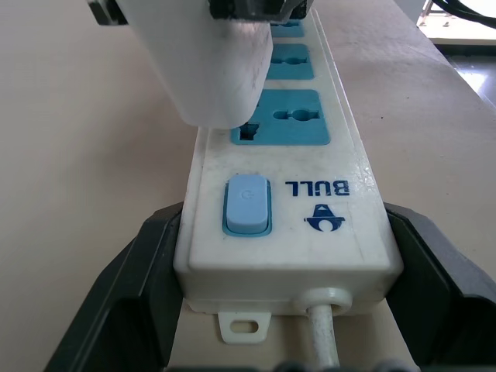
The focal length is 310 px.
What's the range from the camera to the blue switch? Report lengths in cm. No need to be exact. about 8 cm
